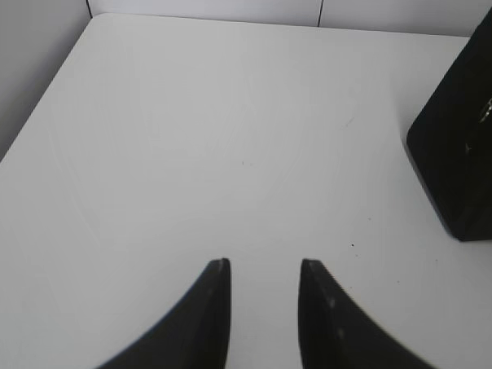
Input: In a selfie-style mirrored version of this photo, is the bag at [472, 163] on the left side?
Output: Yes.
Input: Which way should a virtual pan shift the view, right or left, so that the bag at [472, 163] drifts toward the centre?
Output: Right.
